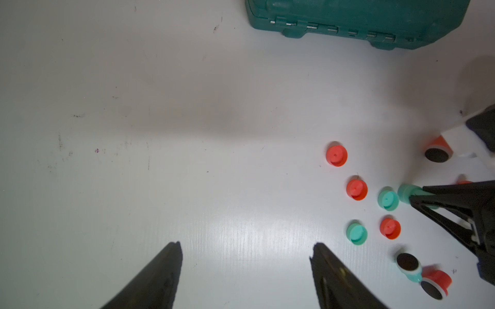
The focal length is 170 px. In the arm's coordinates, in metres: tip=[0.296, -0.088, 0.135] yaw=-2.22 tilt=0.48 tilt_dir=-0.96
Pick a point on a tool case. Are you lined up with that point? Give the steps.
Tool case: pixel (403, 24)
Spot straight below the gripper: (231, 195)
Error right in the picture ≈ 0.185 m
Error up in the picture ≈ 0.183 m
Picture right, in the arm's axes = (cos(yaw), sin(yaw)) = (cos(-2.22), sin(-2.22)) = (-0.605, -0.797)
Picture up, in the arm's axes = (-sin(yaw), cos(yaw)) = (0.797, -0.605)
Move = error right × picture right + error up × picture up = 0.185 × (-0.605, -0.797) + 0.183 × (0.797, -0.605) = (0.034, -0.258) m
New position = tip + move = (0.296, -0.088) + (0.034, -0.258) = (0.330, -0.346) m
Length of the move = √(0.034² + (-0.258)²) = 0.260 m
Lined up (within 0.02 m)? 0.260 ≥ 0.02, so no
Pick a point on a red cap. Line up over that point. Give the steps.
Red cap: pixel (336, 152)
Spot straight below the gripper: (231, 195)
Error right in the picture ≈ 0.139 m
Error up in the picture ≈ 0.050 m
Picture right, in the arm's axes = (cos(yaw), sin(yaw)) = (cos(-2.22), sin(-2.22)) = (-0.605, -0.797)
Picture up, in the arm's axes = (-sin(yaw), cos(yaw)) = (0.797, -0.605)
Move = error right × picture right + error up × picture up = 0.139 × (-0.605, -0.797) + 0.050 × (0.797, -0.605) = (-0.044, -0.141) m
New position = tip + move = (0.296, -0.088) + (-0.044, -0.141) = (0.252, -0.229) m
Length of the move = √((-0.044)² + (-0.141)²) = 0.148 m
Lined up already (within 0.02 m)? 0.148 ≥ 0.02, so no
